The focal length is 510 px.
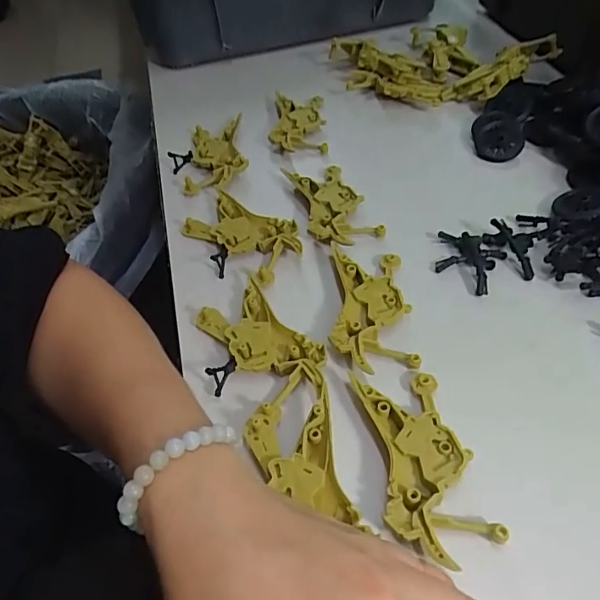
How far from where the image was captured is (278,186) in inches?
17.06

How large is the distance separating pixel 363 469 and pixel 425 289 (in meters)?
0.134

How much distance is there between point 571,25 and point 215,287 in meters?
0.385

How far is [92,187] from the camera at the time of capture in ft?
2.826

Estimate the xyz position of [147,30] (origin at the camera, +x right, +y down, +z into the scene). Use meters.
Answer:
(-0.169, -0.301, 0.570)

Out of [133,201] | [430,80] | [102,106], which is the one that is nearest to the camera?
[430,80]

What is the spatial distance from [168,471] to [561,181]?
35.6 cm

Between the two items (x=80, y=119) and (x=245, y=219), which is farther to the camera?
(x=80, y=119)

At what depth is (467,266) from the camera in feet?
1.131

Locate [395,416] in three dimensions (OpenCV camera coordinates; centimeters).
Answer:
(5.1, 6.2, 27.2)

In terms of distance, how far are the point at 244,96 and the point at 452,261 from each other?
319 millimetres

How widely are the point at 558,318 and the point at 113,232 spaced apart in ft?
1.530

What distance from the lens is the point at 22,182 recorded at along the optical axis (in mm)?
783

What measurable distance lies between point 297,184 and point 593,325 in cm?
23.5

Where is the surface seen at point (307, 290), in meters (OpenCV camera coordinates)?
(0.005, -0.007, 0.341)

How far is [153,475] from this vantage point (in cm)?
19.8

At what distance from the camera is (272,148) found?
460 millimetres

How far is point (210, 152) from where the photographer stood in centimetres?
45.1

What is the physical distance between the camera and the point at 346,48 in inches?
21.88

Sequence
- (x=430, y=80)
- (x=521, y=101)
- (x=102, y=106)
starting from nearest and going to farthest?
(x=521, y=101), (x=430, y=80), (x=102, y=106)

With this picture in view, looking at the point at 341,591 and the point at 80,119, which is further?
the point at 80,119

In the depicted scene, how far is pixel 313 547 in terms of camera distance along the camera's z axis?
0.176 m

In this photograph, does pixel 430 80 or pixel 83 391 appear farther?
pixel 430 80
